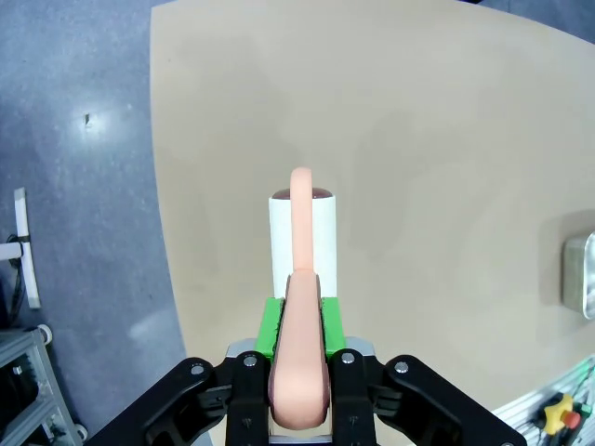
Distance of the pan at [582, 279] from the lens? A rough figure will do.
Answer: 0.35 meters
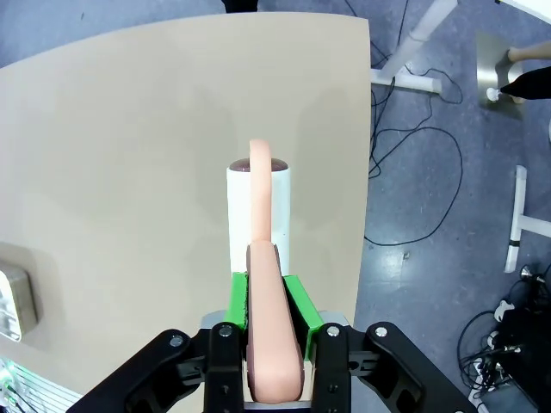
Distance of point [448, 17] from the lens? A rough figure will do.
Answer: 1.05 meters
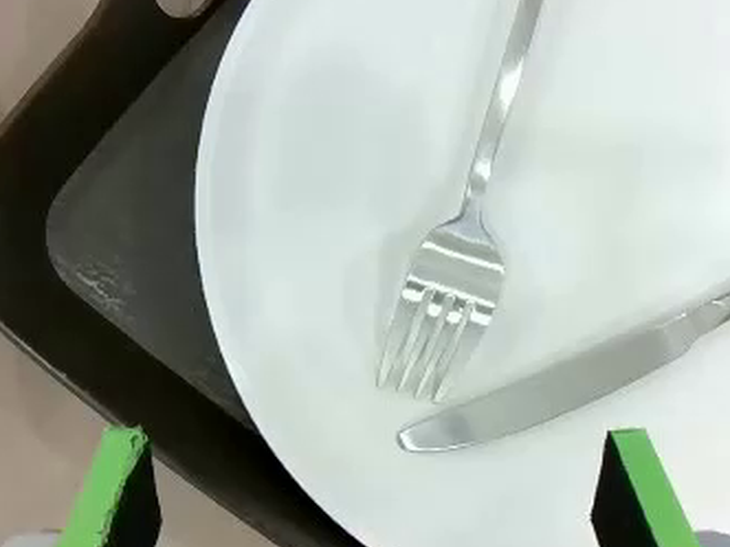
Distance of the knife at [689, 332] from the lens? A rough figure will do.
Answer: 0.24 meters
